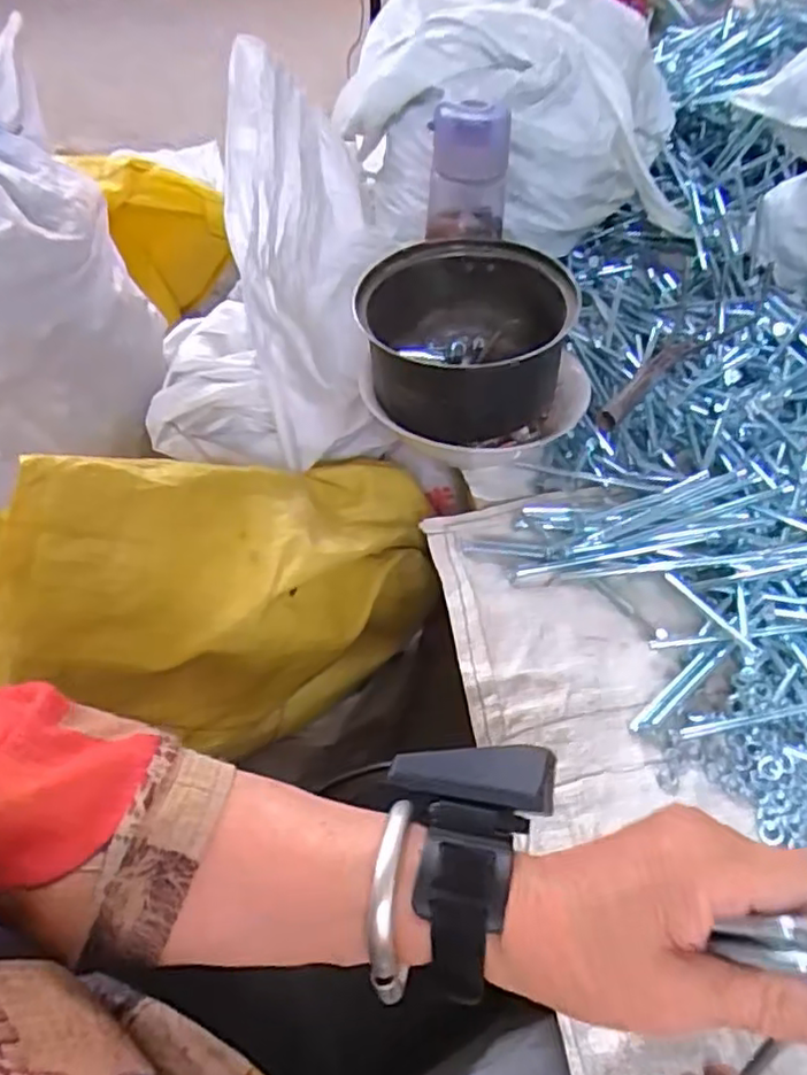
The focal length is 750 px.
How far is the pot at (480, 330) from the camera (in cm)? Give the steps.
Opposite edges: (353, 309), (580, 309)
Real span ≈ 18.7 cm
Span in pixels = 580 − 353 = 227 px
Distance from the camera = focal length × real span / span in pixels = 750 × 18.7 / 227 = 61.8 cm
